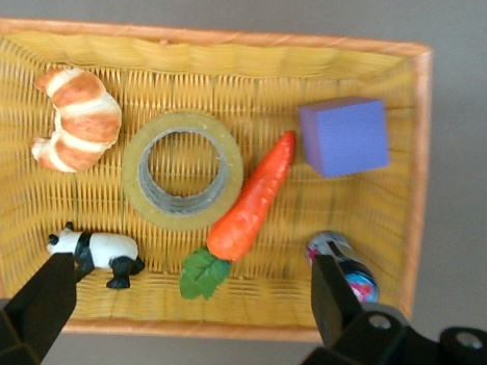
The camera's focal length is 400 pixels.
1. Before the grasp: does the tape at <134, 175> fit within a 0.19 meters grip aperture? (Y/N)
Y.
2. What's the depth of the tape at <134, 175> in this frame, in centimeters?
36.9 centimeters.
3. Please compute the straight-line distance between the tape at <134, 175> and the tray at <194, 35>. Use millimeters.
136 millimeters.
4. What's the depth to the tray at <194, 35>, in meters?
0.344 meters.
